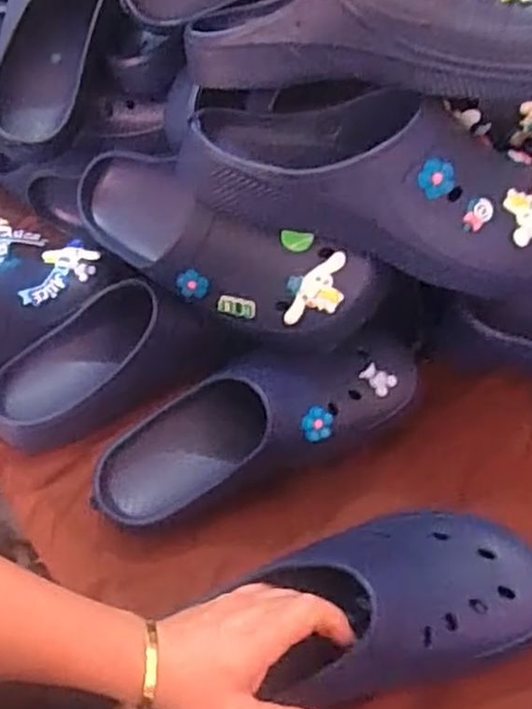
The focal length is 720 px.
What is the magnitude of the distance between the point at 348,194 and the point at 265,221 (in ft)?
0.221

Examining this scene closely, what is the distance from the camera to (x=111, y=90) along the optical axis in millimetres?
706

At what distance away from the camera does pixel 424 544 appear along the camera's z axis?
540 millimetres

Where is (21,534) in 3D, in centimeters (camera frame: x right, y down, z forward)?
(-20.1, 14.8, 58.4)

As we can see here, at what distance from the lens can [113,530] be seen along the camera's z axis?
59.2cm

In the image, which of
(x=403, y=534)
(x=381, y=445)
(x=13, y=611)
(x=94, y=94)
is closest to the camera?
(x=13, y=611)

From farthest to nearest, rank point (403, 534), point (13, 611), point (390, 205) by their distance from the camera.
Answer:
point (403, 534), point (390, 205), point (13, 611)

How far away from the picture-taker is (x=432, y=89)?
0.481 meters

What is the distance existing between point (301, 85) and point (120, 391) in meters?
0.301

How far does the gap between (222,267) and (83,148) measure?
0.258m

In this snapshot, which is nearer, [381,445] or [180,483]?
[180,483]

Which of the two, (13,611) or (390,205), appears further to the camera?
(390,205)

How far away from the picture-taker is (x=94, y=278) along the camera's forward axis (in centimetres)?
68.7

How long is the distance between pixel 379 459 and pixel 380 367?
0.089m

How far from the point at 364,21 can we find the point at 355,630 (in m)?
0.390

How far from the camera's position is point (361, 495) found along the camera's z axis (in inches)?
24.35

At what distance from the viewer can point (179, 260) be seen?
1.889ft

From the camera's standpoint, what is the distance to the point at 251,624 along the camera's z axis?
45.4 cm

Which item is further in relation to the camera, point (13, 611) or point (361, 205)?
point (361, 205)

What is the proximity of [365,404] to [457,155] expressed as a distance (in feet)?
0.658

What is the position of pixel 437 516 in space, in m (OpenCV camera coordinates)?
(0.124, 0.119, 0.562)

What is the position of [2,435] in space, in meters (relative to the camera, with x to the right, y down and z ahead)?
(-0.236, 0.073, 0.631)

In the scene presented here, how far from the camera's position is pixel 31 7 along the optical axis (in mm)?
644
